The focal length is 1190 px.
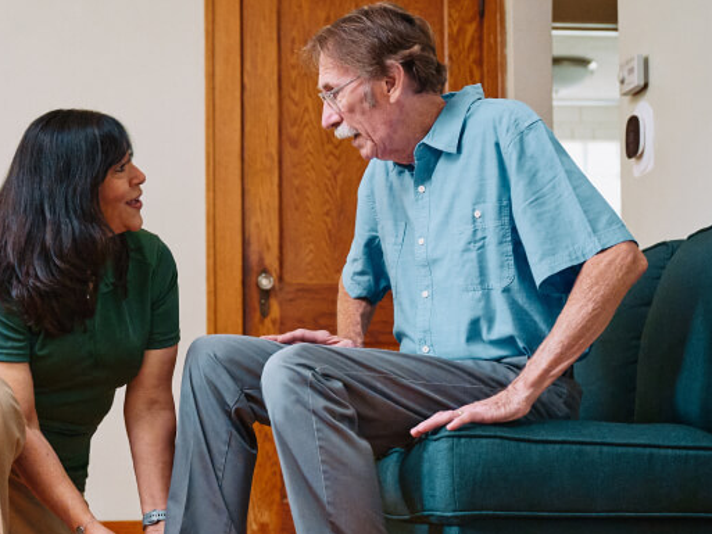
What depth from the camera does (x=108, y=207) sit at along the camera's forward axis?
6.70 ft

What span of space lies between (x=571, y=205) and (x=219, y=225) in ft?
6.93

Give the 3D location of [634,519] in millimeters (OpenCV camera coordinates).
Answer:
(405, 368, 1741)

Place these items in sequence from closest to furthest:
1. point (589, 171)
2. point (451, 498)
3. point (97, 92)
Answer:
1. point (451, 498)
2. point (97, 92)
3. point (589, 171)

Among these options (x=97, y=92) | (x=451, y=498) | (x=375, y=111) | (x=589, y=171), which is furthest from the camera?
(x=589, y=171)

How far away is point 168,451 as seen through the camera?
208 cm

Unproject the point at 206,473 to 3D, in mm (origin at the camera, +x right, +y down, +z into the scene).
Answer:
(-226, 313, 1777)

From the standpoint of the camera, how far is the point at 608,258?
1.78 m

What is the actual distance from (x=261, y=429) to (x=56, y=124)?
1957 mm

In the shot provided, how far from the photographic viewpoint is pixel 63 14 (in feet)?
12.4

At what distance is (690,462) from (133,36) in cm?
259

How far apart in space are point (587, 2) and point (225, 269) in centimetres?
247

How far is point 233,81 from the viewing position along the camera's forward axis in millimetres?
3840

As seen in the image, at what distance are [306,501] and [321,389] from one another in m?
0.16

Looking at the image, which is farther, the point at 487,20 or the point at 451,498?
the point at 487,20

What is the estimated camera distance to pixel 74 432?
2103 mm

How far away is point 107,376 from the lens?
6.76ft

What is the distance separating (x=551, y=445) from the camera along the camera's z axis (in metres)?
1.70

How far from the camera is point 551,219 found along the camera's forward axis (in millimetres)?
1829

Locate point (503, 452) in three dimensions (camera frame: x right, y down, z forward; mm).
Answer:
(207, 262, 1681)

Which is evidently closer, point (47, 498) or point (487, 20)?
point (47, 498)

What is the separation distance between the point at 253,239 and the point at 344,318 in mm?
1557

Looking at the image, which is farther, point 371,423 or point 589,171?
point 589,171
